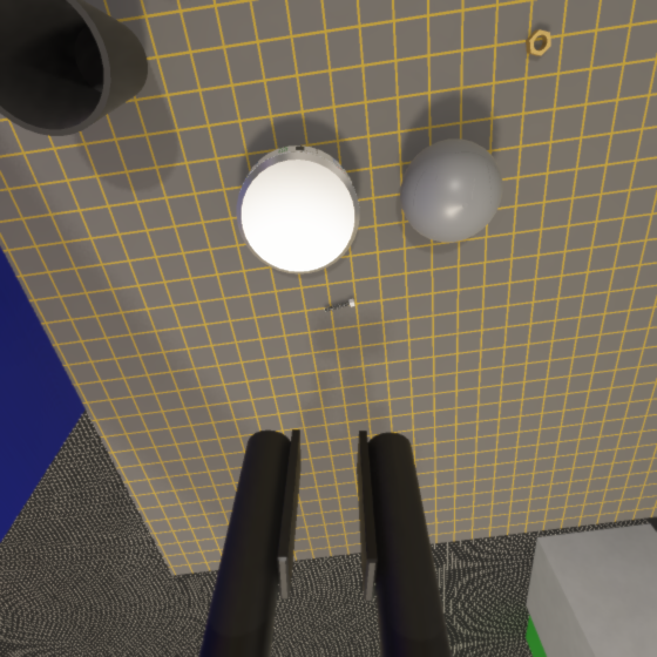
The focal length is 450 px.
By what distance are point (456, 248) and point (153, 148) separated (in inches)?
9.36

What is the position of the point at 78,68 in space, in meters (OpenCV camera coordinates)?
(-0.158, -0.164, 0.287)

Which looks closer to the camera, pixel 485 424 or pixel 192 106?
pixel 192 106

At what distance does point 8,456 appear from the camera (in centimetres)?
69.4

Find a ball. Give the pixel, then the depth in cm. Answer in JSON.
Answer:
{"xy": [451, 190], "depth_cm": 27.6}

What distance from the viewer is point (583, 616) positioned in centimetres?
141.3

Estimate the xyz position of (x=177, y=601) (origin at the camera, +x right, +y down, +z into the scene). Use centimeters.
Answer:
(-58.4, 105.7, 176.1)

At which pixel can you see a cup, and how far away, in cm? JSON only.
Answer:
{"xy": [65, 65], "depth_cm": 27.5}

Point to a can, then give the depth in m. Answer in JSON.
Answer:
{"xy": [298, 210], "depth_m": 0.308}

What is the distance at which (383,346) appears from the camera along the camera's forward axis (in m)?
0.408

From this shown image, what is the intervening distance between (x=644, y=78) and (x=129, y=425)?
50.3 cm

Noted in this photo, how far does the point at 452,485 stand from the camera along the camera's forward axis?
1.654 feet

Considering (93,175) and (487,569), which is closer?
(93,175)

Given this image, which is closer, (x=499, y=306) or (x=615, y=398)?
(x=499, y=306)

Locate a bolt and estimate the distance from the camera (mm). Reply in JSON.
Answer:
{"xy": [340, 305], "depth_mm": 380}

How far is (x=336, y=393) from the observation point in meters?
0.432

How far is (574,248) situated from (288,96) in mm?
252

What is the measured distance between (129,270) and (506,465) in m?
0.421

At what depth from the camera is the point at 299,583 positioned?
173.8 centimetres

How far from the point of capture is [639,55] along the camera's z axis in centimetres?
30.1

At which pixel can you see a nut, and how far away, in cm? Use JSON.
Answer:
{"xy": [543, 46], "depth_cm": 29.3}

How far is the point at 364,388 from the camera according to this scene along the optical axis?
1.414ft
